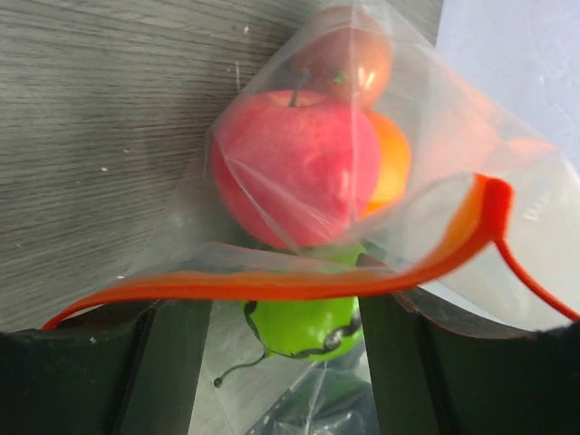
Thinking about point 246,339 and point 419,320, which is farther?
point 246,339

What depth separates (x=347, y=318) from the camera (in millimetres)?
173

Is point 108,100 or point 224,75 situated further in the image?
point 224,75

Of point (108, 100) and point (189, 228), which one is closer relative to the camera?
point (108, 100)

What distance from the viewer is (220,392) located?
24.1cm

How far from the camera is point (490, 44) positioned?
48.1cm

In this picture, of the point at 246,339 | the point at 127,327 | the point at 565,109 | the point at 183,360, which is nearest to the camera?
the point at 127,327

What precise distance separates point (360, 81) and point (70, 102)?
147mm

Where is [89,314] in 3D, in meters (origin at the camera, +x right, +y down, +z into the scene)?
(-0.047, 0.022, 0.082)

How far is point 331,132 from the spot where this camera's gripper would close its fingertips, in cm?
6.4

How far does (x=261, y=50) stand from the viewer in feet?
0.645

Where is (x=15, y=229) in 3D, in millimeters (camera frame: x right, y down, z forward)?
(-93, 4, 119)

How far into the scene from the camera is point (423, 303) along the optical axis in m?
0.092

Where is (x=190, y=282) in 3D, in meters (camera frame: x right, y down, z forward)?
(-0.032, 0.020, 0.114)

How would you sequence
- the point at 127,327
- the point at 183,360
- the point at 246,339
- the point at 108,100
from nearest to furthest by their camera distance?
the point at 127,327 → the point at 183,360 → the point at 108,100 → the point at 246,339

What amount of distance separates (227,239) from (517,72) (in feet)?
1.577

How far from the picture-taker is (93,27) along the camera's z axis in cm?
12.4

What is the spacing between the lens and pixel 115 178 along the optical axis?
144mm

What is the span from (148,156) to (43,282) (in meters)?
0.064

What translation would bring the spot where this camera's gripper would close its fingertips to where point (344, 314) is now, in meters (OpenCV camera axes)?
(0.029, 0.029, 0.023)

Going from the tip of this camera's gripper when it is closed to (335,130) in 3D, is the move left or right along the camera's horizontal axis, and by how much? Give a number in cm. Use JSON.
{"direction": "right", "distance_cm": 2.4}

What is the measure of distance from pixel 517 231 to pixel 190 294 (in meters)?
0.540

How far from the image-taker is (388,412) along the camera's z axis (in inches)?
4.03

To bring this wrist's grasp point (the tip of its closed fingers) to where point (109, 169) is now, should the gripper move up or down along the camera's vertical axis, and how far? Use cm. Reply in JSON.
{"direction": "up", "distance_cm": 3.7}

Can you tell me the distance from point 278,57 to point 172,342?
0.553 feet

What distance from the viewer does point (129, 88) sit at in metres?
0.140
